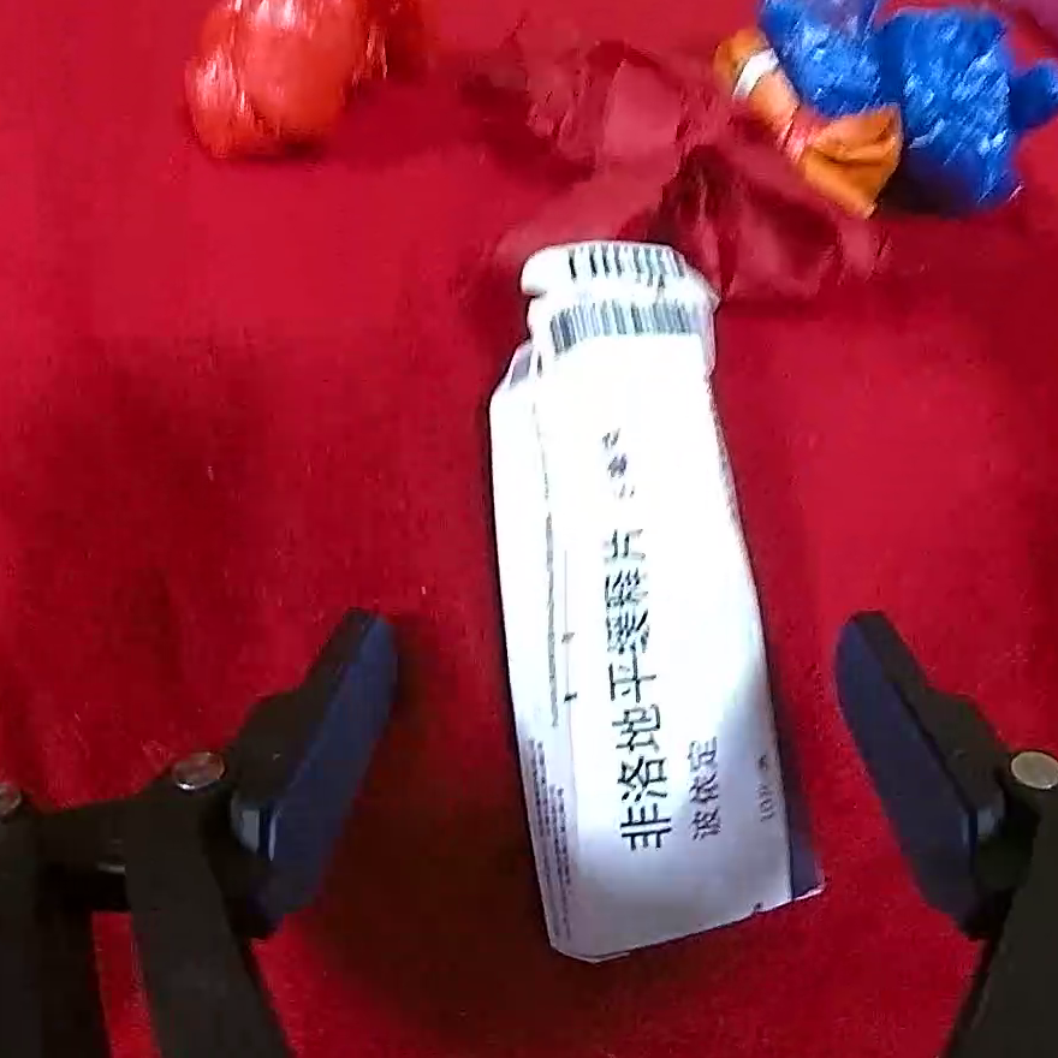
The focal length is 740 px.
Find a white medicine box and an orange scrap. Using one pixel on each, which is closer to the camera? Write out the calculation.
White medicine box: at (637, 593), depth ≈ 11.1 cm
Orange scrap: at (836, 148), depth ≈ 20.3 cm
Compare the depths: 11.1 < 20.3
Answer: white medicine box
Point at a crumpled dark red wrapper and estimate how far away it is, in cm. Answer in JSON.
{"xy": [697, 160], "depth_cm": 17.3}
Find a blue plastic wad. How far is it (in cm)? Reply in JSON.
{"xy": [914, 70], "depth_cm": 19.4}
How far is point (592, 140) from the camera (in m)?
0.183
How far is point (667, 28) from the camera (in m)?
0.289
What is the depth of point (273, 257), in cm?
16.5
